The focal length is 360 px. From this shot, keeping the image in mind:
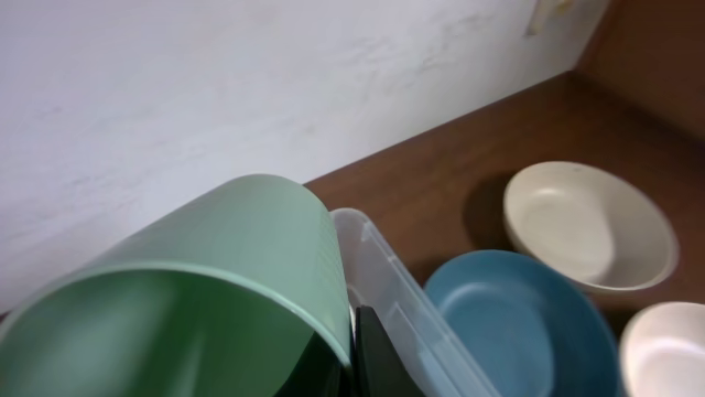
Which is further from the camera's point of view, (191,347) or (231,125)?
(231,125)

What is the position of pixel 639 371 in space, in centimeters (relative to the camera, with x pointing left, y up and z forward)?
(-31.0, -18.6, 38.4)

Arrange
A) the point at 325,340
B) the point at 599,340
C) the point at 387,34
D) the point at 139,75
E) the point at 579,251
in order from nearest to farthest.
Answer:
1. the point at 325,340
2. the point at 139,75
3. the point at 599,340
4. the point at 387,34
5. the point at 579,251

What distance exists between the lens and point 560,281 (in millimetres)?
409

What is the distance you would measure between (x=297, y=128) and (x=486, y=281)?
0.31 m

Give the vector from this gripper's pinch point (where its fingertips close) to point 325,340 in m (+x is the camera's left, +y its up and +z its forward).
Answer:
(0.005, 0.006, -0.025)

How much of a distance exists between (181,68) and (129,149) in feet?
0.34

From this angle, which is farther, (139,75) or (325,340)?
(139,75)

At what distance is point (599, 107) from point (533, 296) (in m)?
0.48

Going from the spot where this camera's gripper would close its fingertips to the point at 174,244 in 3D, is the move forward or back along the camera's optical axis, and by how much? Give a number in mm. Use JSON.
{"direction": "back", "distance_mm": 20}

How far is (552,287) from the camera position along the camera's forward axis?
0.42 meters

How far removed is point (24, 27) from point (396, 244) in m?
0.43

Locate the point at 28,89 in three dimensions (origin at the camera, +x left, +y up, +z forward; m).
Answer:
(0.272, 0.092, 0.296)

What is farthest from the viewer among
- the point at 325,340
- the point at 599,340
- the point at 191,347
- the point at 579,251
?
the point at 579,251

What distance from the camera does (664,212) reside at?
53.7 cm

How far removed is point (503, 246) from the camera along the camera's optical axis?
1.628 feet

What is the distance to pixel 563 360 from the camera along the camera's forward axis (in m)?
0.39

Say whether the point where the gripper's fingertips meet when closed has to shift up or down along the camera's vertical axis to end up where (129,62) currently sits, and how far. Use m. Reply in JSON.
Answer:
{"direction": "up", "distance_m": 0.158}

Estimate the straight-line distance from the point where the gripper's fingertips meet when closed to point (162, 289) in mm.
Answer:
69

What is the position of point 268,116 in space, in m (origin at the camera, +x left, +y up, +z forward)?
(0.105, 0.102, 0.441)

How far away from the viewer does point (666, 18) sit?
24.94 inches

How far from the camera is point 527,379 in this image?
386 mm

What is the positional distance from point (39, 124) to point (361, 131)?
0.38 metres

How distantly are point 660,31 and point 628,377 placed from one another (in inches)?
25.16

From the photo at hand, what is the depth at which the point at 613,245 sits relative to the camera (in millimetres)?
493

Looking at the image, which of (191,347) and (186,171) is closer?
(191,347)

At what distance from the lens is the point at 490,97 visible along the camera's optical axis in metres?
0.69
